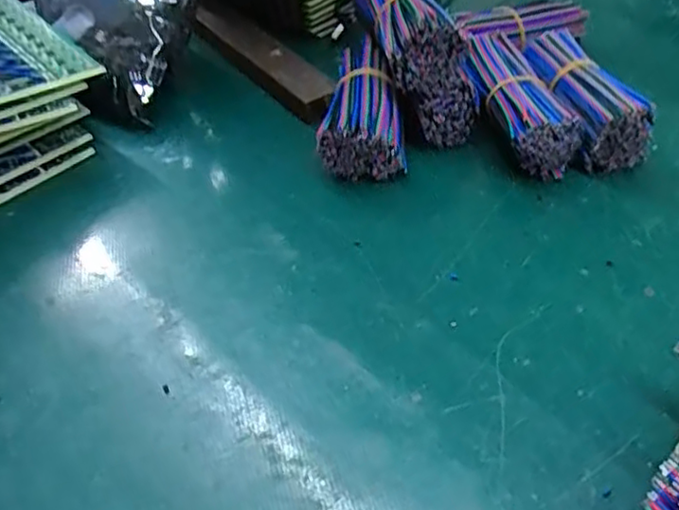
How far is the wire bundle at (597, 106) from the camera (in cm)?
38.4
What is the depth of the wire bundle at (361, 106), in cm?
38.1
